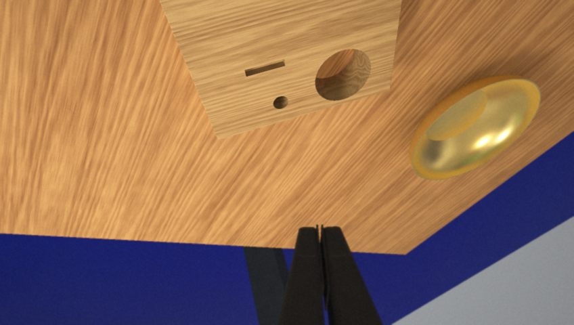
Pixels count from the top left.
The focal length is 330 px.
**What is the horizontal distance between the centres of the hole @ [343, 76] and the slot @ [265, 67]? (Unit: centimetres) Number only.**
7.4

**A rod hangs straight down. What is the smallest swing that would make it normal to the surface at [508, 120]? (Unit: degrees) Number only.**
45

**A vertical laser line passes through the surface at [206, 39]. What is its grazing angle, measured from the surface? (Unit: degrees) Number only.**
90

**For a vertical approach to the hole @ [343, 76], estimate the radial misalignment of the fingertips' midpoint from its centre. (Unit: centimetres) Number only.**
10.7

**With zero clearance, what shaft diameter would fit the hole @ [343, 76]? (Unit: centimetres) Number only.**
5.3

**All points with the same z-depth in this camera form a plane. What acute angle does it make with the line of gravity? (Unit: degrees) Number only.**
40

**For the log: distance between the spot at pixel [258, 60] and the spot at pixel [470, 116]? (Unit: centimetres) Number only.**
33.3

